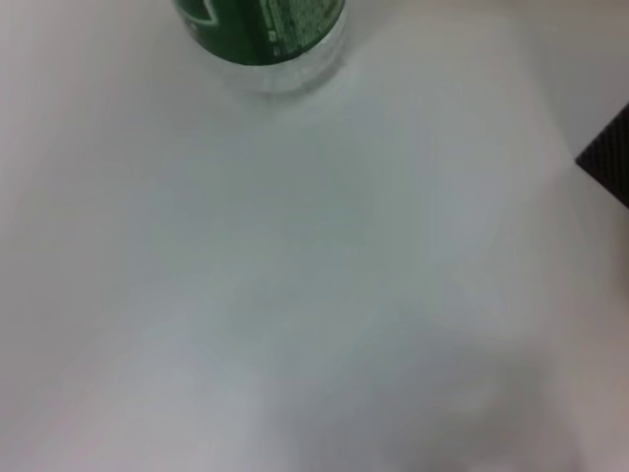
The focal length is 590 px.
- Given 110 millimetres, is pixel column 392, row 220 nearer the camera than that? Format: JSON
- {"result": false}
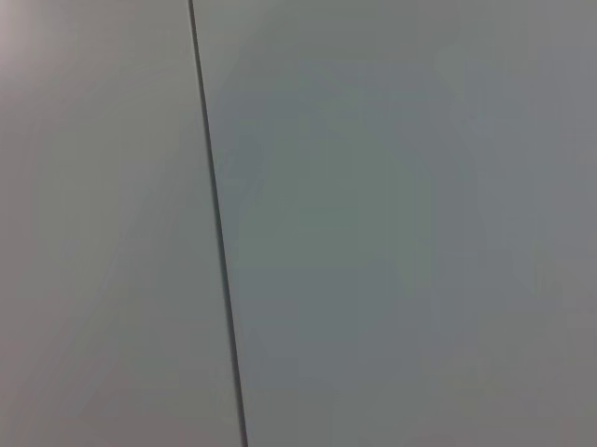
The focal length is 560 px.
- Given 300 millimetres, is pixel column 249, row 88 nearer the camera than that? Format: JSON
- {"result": false}
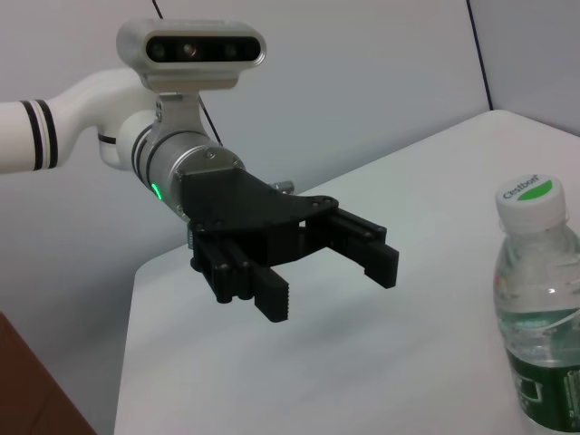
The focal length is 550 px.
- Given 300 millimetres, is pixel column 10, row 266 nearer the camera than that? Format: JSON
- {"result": false}
